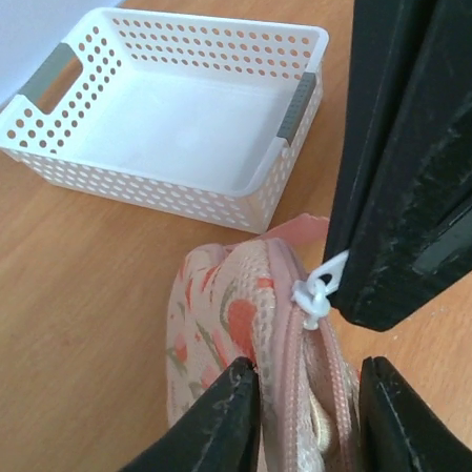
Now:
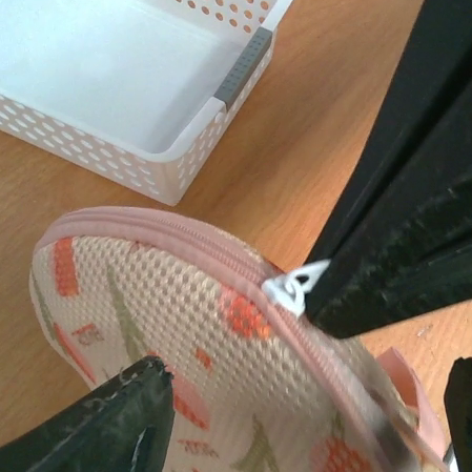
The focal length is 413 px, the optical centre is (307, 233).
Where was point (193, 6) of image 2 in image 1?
[252, 72]
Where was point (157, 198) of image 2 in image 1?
[248, 229]
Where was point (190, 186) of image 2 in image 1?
[273, 214]
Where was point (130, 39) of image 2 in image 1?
[209, 111]
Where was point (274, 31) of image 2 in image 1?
[317, 71]
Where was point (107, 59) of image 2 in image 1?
[195, 131]
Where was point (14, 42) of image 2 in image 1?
[130, 136]
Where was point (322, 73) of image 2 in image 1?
hidden
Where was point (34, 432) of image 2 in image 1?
on the gripper
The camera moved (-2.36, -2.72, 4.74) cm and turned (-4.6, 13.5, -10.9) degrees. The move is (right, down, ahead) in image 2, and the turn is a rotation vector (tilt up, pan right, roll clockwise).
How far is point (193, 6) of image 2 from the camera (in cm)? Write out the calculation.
Match in image 1: (252, 72)
Lens distortion: small
With the camera's turn undone = (252, 72) rotated by (4.6, -13.5, 10.9) degrees = (183, 4)
Shift in x = 183 - 193 = -10 px
Pixels from centre = 183 - 307 = -124 px
Depth = (focal length * move right - pixels from centre * move ahead) / shift = (413 * (-2.36) - (-124) * 4.74) / (-10) = (-974.68 - (-587.76)) / (-10) = -386.92 / (-10) = 38.7 cm
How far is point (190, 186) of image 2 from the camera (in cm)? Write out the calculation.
Match in image 1: (273, 214)
Lens distortion: small
With the camera's turn undone = (273, 214) rotated by (4.6, -13.5, 10.9) degrees = (179, 163)
Shift in y = 163 - 186 = -23 px
Pixels from centre = 163 - 233 = -70 px
Depth = (focal length * move down - pixels from centre * move ahead) / shift = (413 * (-2.72) - (-70) * 4.74) / (-23) = (-1123.36 - (-331.8)) / (-23) = -791.56 / (-23) = 34.4 cm
